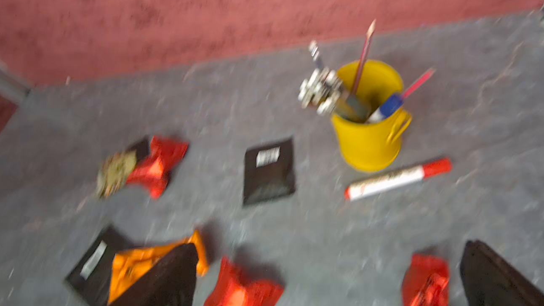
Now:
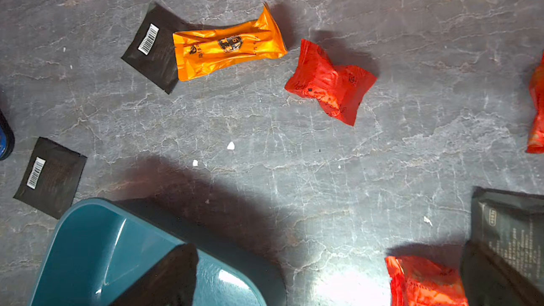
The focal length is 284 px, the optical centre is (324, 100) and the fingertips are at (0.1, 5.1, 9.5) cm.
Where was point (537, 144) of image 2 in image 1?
out of view
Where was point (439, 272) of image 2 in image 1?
out of view
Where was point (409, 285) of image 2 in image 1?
out of view
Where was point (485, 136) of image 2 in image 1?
out of view
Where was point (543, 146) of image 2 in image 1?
out of view
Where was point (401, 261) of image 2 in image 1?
out of view
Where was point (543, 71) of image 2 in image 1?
[409, 275]
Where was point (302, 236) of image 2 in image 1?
out of view
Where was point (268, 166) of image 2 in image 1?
out of view
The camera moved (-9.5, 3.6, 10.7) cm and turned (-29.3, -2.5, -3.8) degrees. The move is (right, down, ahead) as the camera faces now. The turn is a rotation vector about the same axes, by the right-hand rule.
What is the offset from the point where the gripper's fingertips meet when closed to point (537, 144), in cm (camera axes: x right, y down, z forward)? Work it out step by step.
Match in image 1: out of view, so can't triangulate
Estimated depth ≈ 24.3 cm
Right of the camera ≈ 18.3 cm
Down from the camera ≈ 3.5 cm
Offset = (right, down, depth) − fingertips = (18.3, 3.5, 24.3) − (0.1, 5.1, 9.5) = (18.2, -1.6, 14.8) cm
Between the fingers? no
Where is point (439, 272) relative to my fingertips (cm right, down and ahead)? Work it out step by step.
Match in image 1: out of view, so can't triangulate
Estimated depth ≈ 24.7 cm
Right of the camera ≈ 10.0 cm
Down from the camera ≈ 14.0 cm
Offset = (right, down, depth) − fingertips = (10.0, 14.0, 24.7) − (0.1, 5.1, 9.5) = (9.9, 8.9, 15.2) cm
Between the fingers? no
